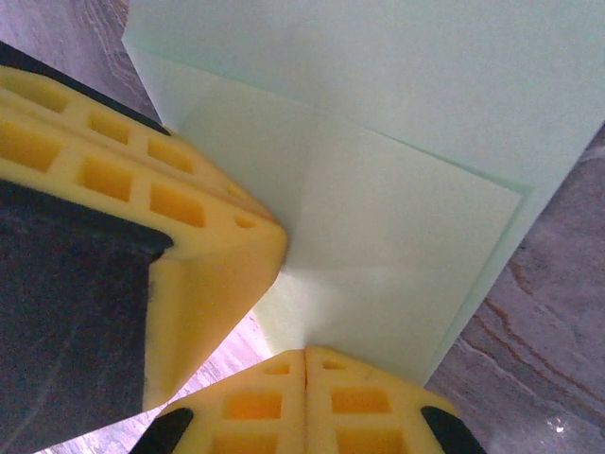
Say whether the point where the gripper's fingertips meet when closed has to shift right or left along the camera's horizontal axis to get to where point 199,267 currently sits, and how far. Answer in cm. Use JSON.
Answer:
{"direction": "left", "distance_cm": 1.7}

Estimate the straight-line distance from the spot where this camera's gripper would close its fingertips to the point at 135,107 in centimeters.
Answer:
8.3

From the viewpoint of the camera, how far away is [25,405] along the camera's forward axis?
5.3 centimetres

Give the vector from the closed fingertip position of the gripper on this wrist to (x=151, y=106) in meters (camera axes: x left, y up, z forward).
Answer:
(0.041, 0.067, 0.003)

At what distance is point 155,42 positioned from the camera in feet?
0.294

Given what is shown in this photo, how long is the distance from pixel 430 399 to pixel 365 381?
0.041 ft

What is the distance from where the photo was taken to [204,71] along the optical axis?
0.085 meters

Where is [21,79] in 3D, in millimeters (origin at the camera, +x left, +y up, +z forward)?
(49, 26, 63)

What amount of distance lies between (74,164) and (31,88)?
24 mm

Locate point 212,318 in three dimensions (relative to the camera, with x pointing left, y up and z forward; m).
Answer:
(0.017, -0.016, 0.067)

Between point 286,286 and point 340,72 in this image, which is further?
point 286,286

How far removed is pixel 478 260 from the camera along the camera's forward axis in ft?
0.217

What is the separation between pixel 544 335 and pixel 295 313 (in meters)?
0.052

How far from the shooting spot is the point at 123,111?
7.9 centimetres

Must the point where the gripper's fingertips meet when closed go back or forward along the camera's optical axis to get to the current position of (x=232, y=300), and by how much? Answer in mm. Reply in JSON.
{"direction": "back", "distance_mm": 23}

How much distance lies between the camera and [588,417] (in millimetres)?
64

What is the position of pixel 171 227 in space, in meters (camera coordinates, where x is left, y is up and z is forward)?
(0.020, 0.000, 0.055)

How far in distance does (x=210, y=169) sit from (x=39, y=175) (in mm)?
40

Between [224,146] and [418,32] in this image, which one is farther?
[224,146]

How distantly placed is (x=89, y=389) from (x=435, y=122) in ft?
0.233

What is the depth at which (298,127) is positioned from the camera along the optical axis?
3.02 inches

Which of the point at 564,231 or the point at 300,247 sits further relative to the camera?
the point at 300,247

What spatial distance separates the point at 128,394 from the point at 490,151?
0.072 metres

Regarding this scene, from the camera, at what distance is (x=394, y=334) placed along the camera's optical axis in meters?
0.079

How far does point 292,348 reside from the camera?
95 mm
